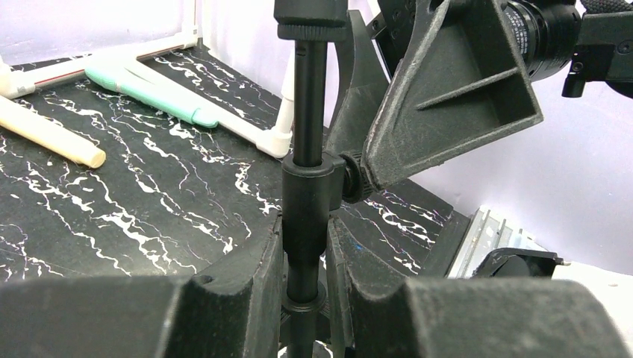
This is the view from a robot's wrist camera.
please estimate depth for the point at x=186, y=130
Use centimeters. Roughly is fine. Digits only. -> 52
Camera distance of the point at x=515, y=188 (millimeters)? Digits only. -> 526
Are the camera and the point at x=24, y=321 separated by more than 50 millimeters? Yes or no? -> No.
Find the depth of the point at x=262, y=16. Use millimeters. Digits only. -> 668
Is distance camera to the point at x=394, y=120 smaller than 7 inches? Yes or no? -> Yes.
